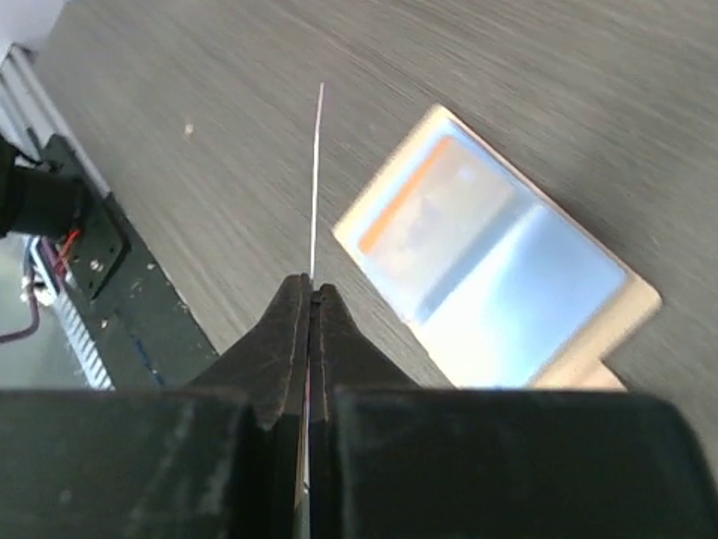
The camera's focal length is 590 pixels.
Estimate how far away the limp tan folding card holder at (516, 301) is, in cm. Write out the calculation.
Actual span: about 10.2 cm
Edges: (432, 357), (560, 210)
Apparent span = sqrt((560 - 432)^2 + (357 - 210)^2) = 195 px
Distance from the camera = focal length * actual span / apparent span = 590 * 10.2 / 195 = 30.9 cm
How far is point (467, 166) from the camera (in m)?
0.32
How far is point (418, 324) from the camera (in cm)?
32.4
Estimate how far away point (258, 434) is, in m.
0.04
